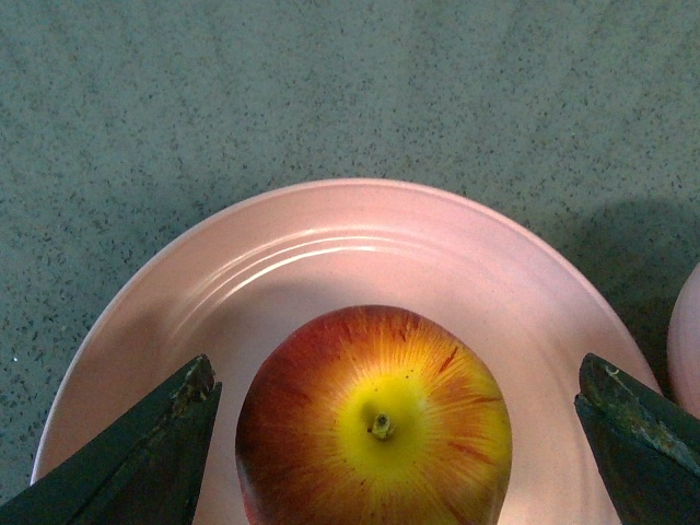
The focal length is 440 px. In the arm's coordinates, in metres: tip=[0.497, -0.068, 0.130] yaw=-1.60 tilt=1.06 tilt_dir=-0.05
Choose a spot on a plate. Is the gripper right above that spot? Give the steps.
Plate: at (328, 246)
Going straight down, the gripper lands at: (388, 360)
Gap right in the picture ≈ -0.015 m
Gap up in the picture ≈ 0.067 m
Picture right, in the arm's axes = (cos(yaw), sin(yaw)) = (cos(-1.60), sin(-1.60)) = (-0.029, -1.000)
Picture up, in the arm's axes = (-sin(yaw), cos(yaw)) = (1.000, -0.029)
Move = gap right * picture right + gap up * picture up = -0.015 * (-0.029, -1.000) + 0.067 * (1.000, -0.029) = (0.067, 0.013) m
Goal = tip + move = (0.497, -0.068) + (0.067, 0.013) = (0.564, -0.055) m
Length of the move = sqrt(0.067^2 + 0.013^2) = 0.068 m
Lined up (within 0.02 m)? 0.068 >= 0.02, so no
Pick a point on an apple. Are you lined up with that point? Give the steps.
Apple: at (373, 421)
Going straight down, the gripper lands at: (388, 360)
Gap right in the picture ≈ -0.004 m
Gap up in the picture ≈ -0.014 m
Picture right, in the arm's axes = (cos(yaw), sin(yaw)) = (cos(-1.60), sin(-1.60)) = (-0.029, -1.000)
Picture up, in the arm's axes = (-sin(yaw), cos(yaw)) = (1.000, -0.029)
Move = gap right * picture right + gap up * picture up = -0.004 * (-0.029, -1.000) + (-0.014) * (1.000, -0.029) = (-0.014, 0.004) m
Goal = tip + move = (0.497, -0.068) + (-0.014, 0.004) = (0.483, -0.064) m
Length of the move = sqrt((-0.014)^2 + 0.004^2) = 0.015 m
Lined up (within 0.02 m)? 0.015 < 0.02, so yes
